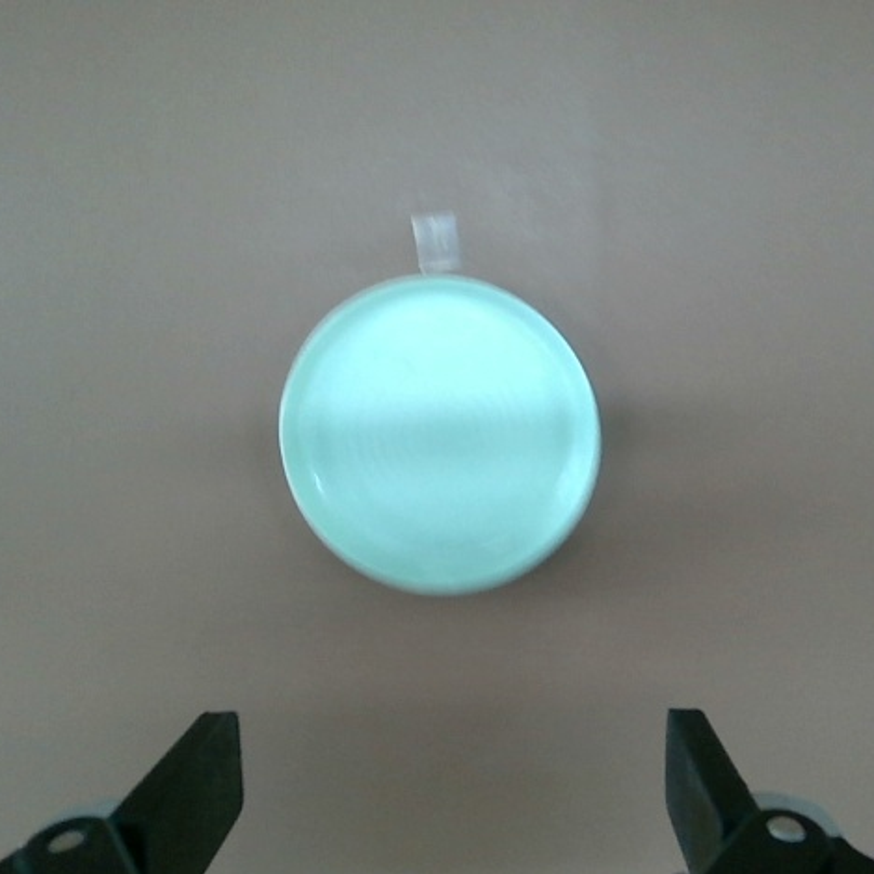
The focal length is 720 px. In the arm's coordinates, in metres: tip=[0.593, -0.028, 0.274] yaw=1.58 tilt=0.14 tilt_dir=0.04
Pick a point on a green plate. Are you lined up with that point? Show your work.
Green plate: pixel (441, 426)
Spot straight below the gripper: (479, 452)
Offset right in the picture: about -0.022 m
Offset up in the picture: about 0.016 m
Picture right, in the arm's axes = (cos(yaw), sin(yaw)) = (cos(1.58), sin(1.58)) = (-0.009, 1.000)
Picture up, in the arm's axes = (-sin(yaw), cos(yaw)) = (-1.000, -0.009)
Move = offset right * picture right + offset up * picture up = -0.022 * (-0.009, 1.000) + 0.016 * (-1.000, -0.009) = (-0.016, -0.022) m
Target = tip + move = (0.593, -0.028) + (-0.016, -0.022) = (0.577, -0.050) m
Length of the move = sqrt((-0.016)^2 + (-0.022)^2) = 0.027 m
Lined up (within 0.02 m)? 0.027 >= 0.02, so no
